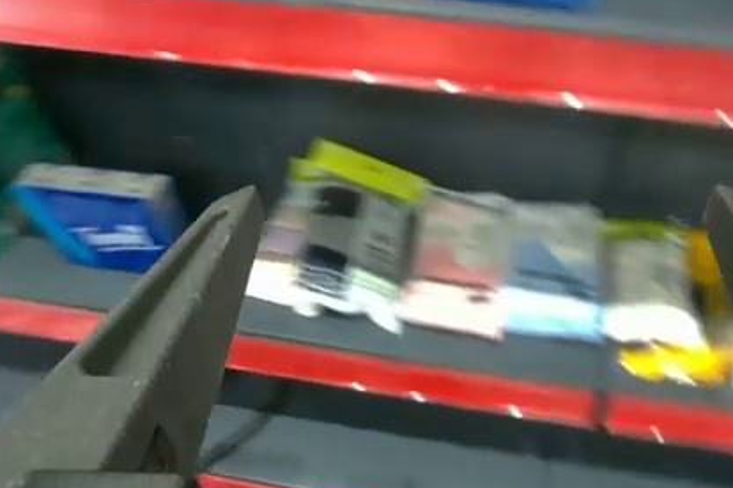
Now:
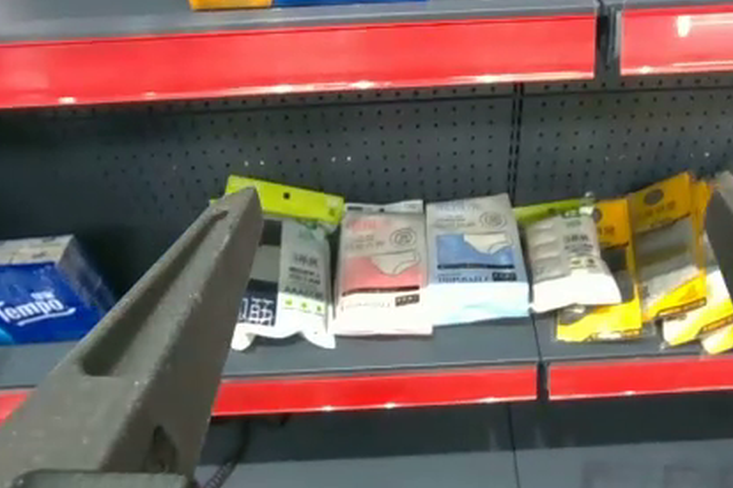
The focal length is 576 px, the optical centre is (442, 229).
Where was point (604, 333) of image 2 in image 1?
[673, 372]
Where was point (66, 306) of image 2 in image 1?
[147, 242]
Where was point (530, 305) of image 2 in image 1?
[602, 328]
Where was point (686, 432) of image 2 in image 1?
[730, 480]
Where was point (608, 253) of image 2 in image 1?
[695, 292]
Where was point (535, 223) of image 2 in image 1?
[622, 243]
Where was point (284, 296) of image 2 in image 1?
[355, 271]
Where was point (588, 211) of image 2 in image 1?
[681, 242]
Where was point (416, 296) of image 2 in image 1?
[489, 297]
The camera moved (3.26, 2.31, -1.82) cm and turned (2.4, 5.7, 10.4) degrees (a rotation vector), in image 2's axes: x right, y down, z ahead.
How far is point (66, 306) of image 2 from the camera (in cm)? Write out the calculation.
Match in image 1: (147, 242)
Lens distortion: too large to triangulate
Depth ≈ 65.5 cm
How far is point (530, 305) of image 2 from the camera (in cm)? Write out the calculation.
Match in image 1: (602, 328)
Lens distortion: small
With the camera's turn undone = (602, 328) rotated by (-2.4, -5.7, -10.4) degrees = (560, 325)
Shift in x = 560 - 530 = 30 px
Pixels from centre = 560 - 442 = 118 px
Depth = (focal length · move right - pixels from centre · move ahead) / shift = (576 · 3.26 - 118 · (-1.82)) / 30 = (1877.76 - (-214.76)) / 30 = 2092.52 / 30 = 69.8 cm
